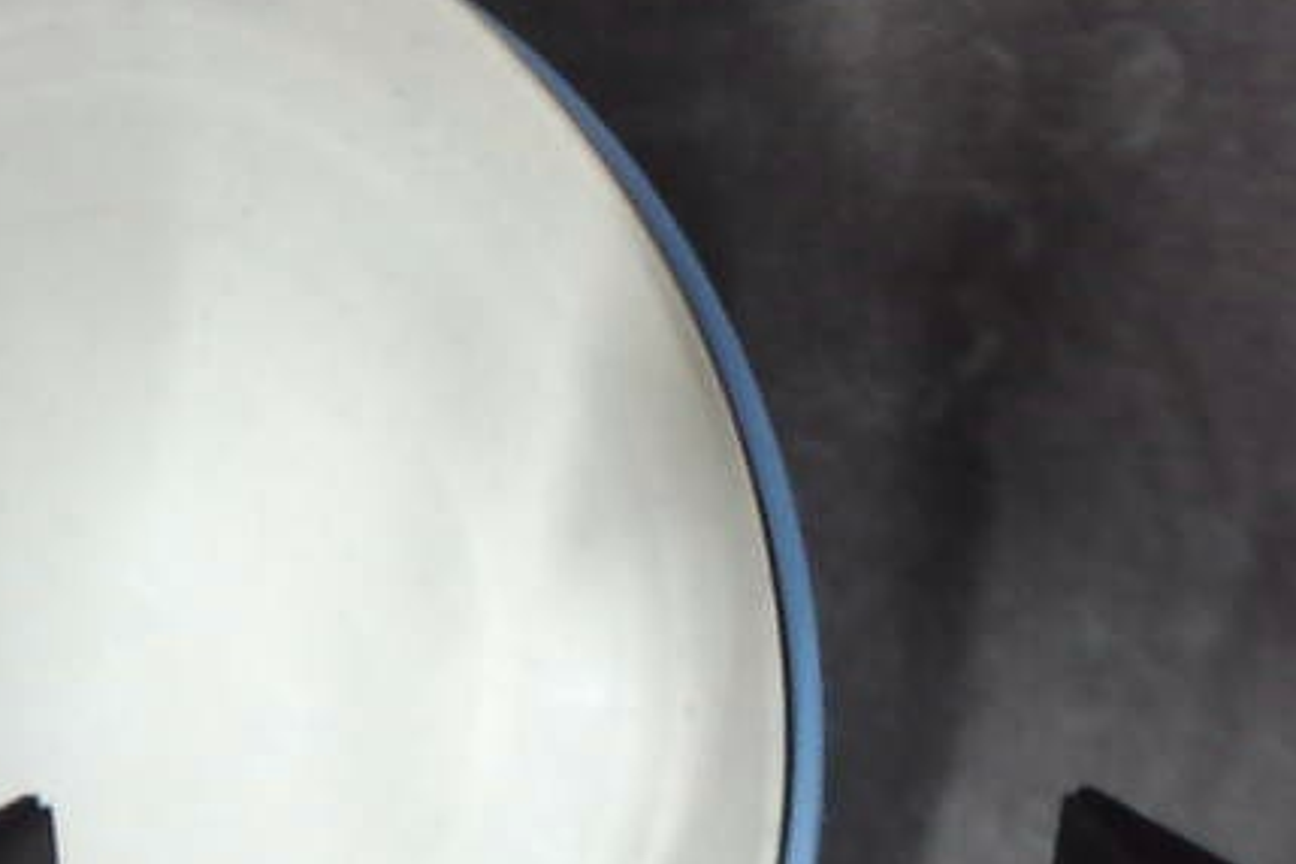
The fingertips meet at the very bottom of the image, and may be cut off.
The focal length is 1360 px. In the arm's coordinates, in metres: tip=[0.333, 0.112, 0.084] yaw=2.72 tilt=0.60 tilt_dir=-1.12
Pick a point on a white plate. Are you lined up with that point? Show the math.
White plate: at (146, 394)
Where the gripper would land, going straight down: (716, 766)
Error right in the picture ≈ -0.090 m
Error up in the picture ≈ 0.046 m
Picture right, in the arm's axes = (cos(yaw), sin(yaw)) = (cos(2.72), sin(2.72)) = (-0.912, 0.409)
Picture up, in the arm's axes = (-sin(yaw), cos(yaw)) = (-0.409, -0.912)
Move = error right · picture right + error up · picture up = -0.090 · (-0.912, 0.409) + 0.046 · (-0.409, -0.912) = (0.063, -0.079) m
New position = tip + move = (0.333, 0.112) + (0.063, -0.079) = (0.396, 0.033) m
Distance to move = √(0.063² + (-0.079)²) = 0.101 m
Lined up (within 0.02 m)? 0.101 ≥ 0.02, so no
